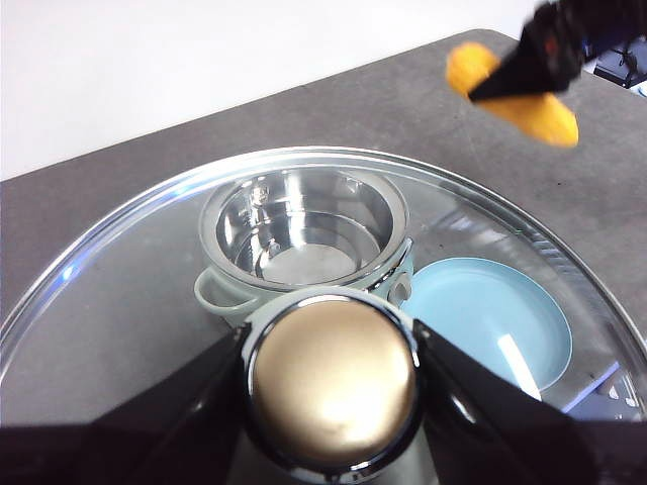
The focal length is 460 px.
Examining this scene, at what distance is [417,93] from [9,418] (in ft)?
2.782

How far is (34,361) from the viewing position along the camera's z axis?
544 millimetres

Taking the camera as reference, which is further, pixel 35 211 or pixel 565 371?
pixel 35 211

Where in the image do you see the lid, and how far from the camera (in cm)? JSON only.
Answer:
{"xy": [131, 294], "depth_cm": 61.2}

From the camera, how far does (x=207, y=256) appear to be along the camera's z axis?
476 mm

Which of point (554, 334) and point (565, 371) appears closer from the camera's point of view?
point (565, 371)

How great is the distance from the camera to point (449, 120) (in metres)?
0.869

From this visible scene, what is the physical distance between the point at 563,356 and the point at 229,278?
375 mm

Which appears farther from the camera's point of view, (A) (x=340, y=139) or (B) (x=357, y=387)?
(A) (x=340, y=139)

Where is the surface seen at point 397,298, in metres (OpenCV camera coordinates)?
(0.070, 0.058, 0.480)

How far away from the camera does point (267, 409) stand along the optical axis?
0.102 metres

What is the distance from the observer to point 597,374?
0.505 meters

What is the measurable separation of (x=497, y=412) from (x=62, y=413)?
1.801ft

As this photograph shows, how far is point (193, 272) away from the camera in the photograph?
0.637 metres

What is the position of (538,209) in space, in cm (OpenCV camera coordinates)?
(31.4, -5.1, 70.0)

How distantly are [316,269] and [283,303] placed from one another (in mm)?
451

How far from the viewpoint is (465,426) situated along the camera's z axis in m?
0.088

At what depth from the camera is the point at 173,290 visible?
2.017ft
